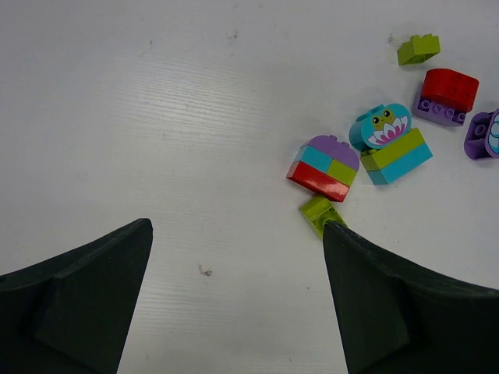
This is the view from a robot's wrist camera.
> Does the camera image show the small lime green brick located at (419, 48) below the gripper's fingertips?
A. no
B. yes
A.
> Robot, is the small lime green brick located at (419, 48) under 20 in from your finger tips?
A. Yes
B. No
A.
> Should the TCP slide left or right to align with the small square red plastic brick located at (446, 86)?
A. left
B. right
B.
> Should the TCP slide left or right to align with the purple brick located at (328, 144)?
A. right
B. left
A.
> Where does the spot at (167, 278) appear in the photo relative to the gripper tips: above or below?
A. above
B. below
B.
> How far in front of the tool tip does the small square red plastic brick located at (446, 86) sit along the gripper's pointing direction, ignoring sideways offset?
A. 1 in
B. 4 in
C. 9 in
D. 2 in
C.
